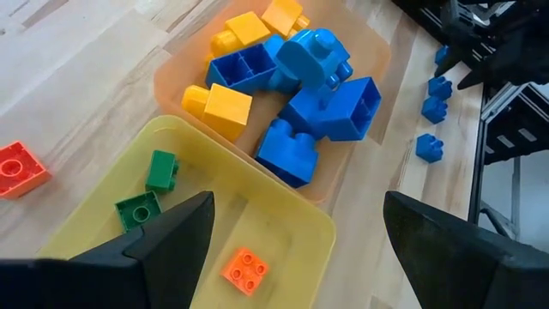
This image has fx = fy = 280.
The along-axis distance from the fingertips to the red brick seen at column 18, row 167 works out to 9.8 centimeters.
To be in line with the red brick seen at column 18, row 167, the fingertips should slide 20.8 centimeters to the left.
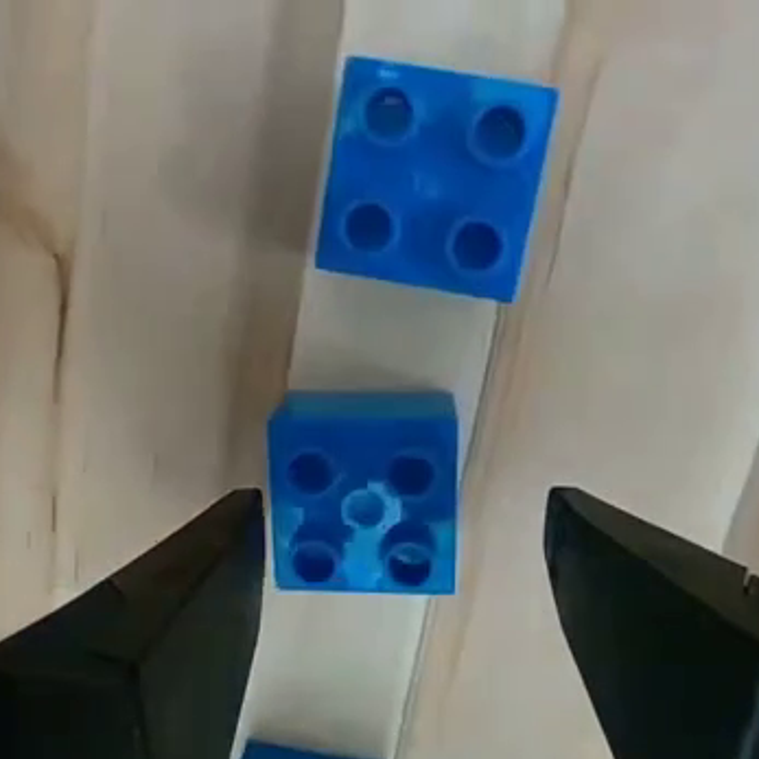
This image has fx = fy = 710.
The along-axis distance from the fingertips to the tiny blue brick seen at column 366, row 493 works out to 0.8 centimeters.
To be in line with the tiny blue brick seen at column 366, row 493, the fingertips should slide 0.8 centimeters to the left.
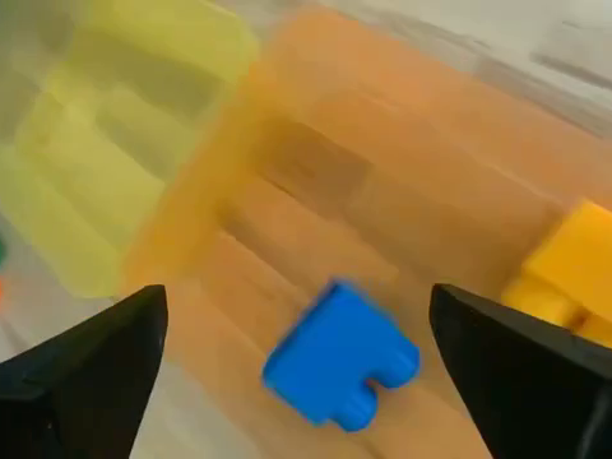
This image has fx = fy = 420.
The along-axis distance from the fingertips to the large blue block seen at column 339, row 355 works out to 7.2 centimeters.
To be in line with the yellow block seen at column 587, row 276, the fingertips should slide 12.3 centimeters to the right.
